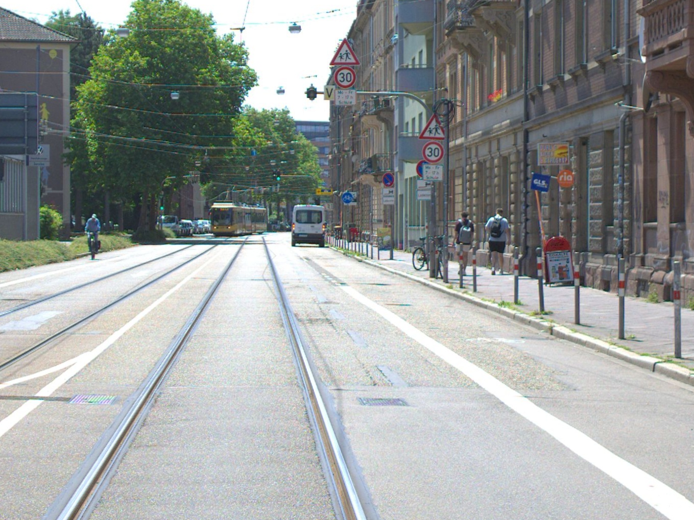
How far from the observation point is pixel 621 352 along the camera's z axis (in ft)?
69.7

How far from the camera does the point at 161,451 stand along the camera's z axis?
37.9 feet

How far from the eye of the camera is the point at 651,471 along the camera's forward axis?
436 inches

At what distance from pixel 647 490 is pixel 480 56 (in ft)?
170

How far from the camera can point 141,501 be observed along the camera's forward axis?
9500mm

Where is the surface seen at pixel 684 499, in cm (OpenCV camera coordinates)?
(188, 133, 977)

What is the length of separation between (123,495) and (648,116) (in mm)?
25216

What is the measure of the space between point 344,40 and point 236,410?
33.6 meters

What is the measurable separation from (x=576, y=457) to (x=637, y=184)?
22.9 m

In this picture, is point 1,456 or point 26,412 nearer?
point 1,456

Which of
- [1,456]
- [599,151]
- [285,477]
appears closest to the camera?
[285,477]

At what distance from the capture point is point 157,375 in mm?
17118

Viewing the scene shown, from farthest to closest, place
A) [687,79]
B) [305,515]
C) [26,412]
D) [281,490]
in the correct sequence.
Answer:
[687,79]
[26,412]
[281,490]
[305,515]

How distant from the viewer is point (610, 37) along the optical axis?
123ft

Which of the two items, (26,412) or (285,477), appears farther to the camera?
(26,412)

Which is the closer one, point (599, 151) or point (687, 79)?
point (687, 79)

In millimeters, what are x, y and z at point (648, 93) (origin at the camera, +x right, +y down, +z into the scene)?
(5808, -3187, 33724)

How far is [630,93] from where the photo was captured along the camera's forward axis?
3452 centimetres

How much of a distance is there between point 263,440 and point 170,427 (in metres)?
1.00

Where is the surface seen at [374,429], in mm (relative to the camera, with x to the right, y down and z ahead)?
(203, 1238, 12885)

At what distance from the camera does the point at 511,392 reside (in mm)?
16070

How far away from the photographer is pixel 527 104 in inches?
1963

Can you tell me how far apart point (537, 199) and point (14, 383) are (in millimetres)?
33951
